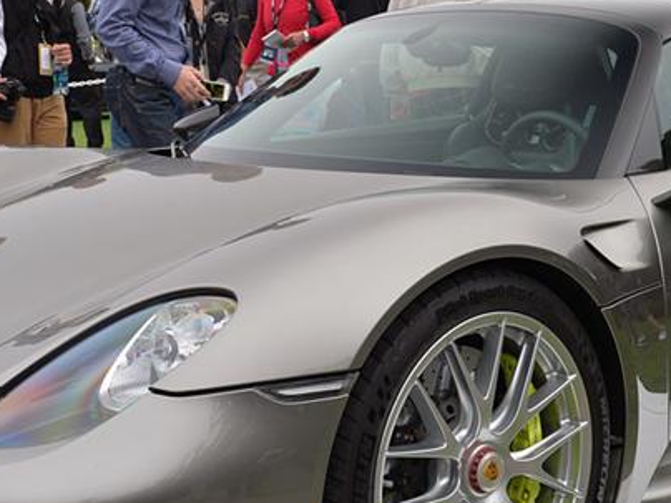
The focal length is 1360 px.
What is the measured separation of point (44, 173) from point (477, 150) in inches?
44.6

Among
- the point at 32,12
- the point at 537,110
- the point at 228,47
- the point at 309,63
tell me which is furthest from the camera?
the point at 228,47

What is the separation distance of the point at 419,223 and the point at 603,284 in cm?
44

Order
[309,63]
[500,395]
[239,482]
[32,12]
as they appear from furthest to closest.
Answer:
[32,12] → [309,63] → [500,395] → [239,482]

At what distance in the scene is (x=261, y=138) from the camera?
3.41 meters

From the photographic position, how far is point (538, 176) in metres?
2.95

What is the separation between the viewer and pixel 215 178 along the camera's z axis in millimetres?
3039

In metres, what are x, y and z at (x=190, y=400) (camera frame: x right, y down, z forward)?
(-0.23, 0.24, 2.19)

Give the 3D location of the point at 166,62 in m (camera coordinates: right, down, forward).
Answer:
(-0.69, -0.77, 5.61)

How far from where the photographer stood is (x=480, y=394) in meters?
2.54

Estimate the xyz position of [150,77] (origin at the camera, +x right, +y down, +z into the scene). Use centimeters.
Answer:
(-76, -72, 567)

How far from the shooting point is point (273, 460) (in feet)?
7.23

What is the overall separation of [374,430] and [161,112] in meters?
3.66

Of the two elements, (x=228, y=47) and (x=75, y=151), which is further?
(x=228, y=47)

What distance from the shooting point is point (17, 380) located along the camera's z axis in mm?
2305

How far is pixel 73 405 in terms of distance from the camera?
7.33 feet

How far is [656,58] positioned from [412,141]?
2.03 ft

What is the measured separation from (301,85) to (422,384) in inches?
52.3

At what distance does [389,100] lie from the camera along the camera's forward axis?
337cm

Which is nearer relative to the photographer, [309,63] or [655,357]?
[655,357]

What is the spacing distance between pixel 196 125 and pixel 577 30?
1133mm

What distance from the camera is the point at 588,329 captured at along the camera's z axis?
2.75 m

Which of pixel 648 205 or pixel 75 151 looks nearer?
pixel 648 205
